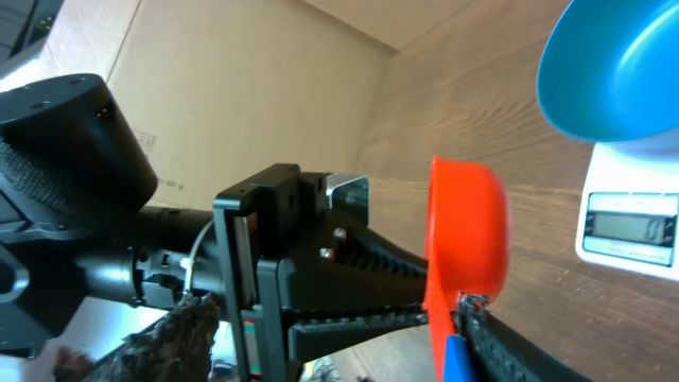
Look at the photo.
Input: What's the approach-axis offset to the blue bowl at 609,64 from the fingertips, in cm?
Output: around 25.2 centimeters
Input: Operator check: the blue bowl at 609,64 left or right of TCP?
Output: right
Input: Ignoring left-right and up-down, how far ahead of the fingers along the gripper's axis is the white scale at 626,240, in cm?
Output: around 16.7 centimeters
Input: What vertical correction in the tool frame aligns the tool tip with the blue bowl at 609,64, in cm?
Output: up 4.6 centimeters
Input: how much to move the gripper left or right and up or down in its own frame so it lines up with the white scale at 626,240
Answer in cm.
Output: right 23.7 centimeters; down 8.3 centimeters
